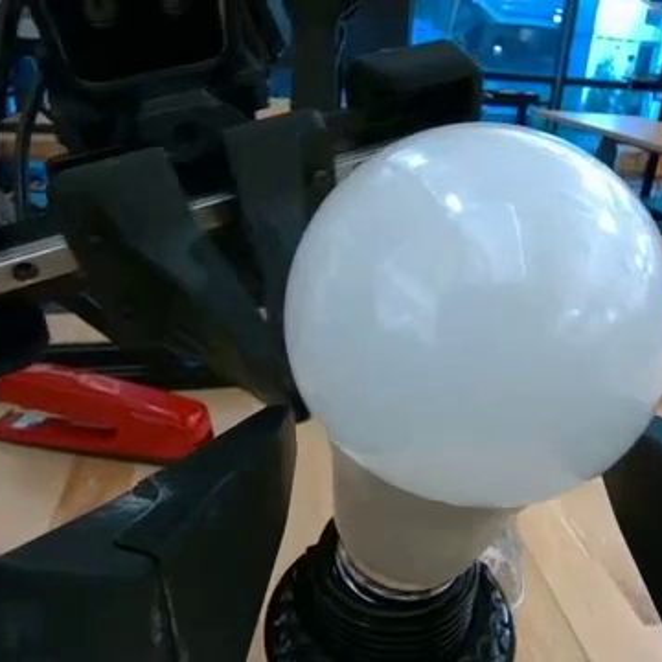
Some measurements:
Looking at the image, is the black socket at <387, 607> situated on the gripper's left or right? Left.
